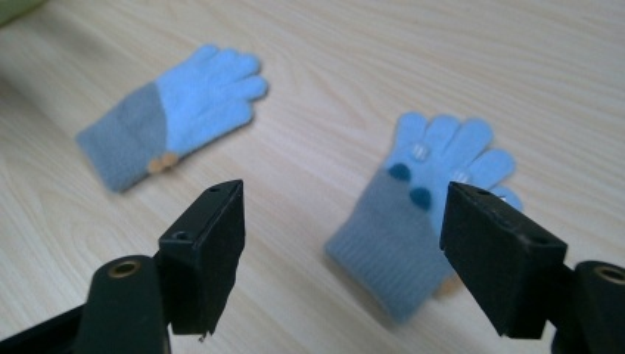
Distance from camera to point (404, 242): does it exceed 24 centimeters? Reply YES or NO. NO.
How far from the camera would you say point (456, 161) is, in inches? 7.6 inches.
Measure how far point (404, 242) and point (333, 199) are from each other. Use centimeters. 5.0 centimeters.
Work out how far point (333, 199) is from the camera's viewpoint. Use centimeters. 19.8 centimeters.
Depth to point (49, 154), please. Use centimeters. 22.8 centimeters.
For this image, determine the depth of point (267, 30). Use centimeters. 27.0 centimeters.
